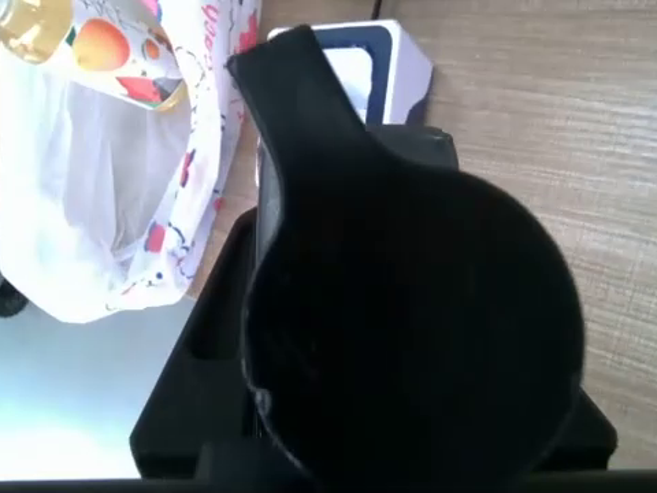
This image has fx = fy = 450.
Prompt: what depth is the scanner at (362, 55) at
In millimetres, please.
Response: Depth: 260 millimetres.

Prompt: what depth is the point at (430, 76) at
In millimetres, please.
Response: Depth: 300 millimetres.

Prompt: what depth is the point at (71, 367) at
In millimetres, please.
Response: Depth: 1559 millimetres.

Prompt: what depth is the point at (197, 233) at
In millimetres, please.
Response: Depth: 375 millimetres.

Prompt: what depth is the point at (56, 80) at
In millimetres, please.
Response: Depth: 390 millimetres.

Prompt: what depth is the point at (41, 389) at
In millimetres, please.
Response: Depth: 1617 millimetres.

